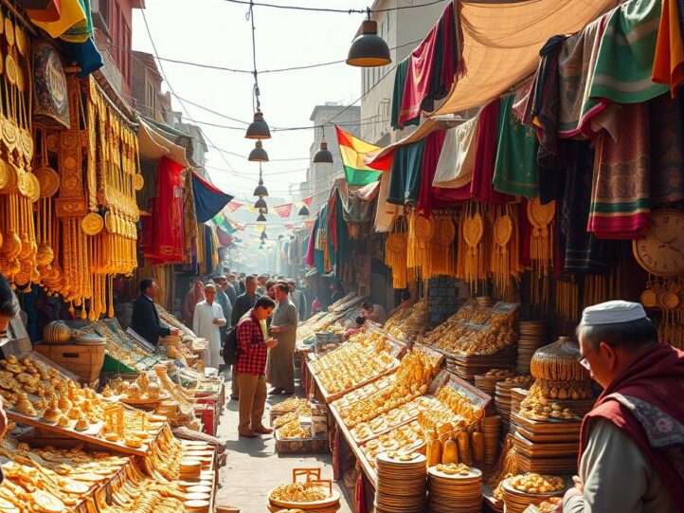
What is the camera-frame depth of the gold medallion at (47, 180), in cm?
346.1
